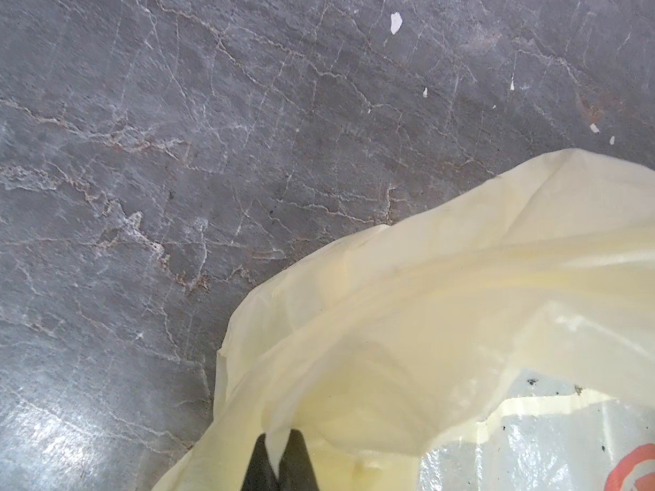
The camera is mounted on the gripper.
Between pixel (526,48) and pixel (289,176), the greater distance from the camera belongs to pixel (526,48).
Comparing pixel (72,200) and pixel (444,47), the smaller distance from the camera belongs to pixel (72,200).
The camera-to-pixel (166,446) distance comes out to 13.0 cm.
